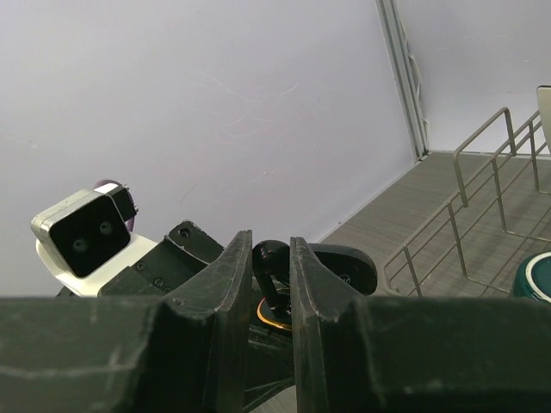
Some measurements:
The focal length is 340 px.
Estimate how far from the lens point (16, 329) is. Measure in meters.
Roughly 0.032 m from the viewpoint.
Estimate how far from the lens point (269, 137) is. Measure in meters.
Roughly 0.684 m from the viewpoint.
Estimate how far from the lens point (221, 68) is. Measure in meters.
Roughly 0.607 m from the viewpoint.
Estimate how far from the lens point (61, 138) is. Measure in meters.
Roughly 0.508 m from the viewpoint.
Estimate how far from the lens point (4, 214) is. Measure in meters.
Roughly 0.493 m from the viewpoint.
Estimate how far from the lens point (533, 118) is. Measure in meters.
Roughly 0.489 m from the viewpoint.
